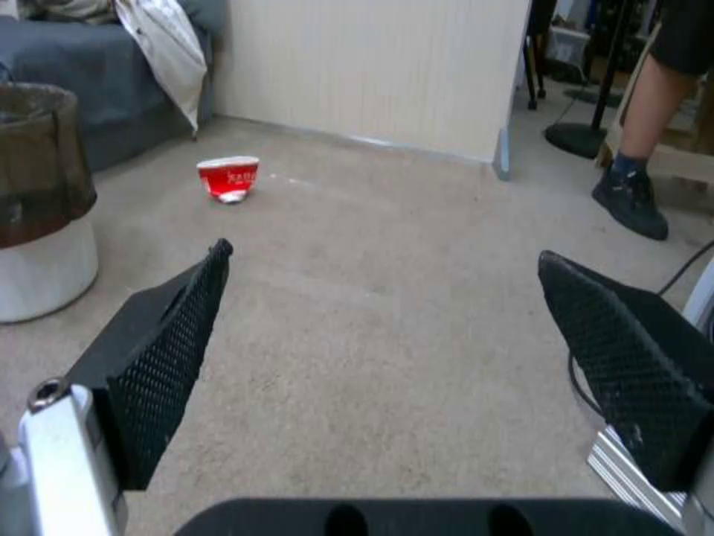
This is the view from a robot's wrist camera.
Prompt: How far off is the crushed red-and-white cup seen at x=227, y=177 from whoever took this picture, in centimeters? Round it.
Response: Somewhere near 95 cm.

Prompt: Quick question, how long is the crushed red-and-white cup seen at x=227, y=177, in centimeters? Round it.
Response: Around 14 cm long.

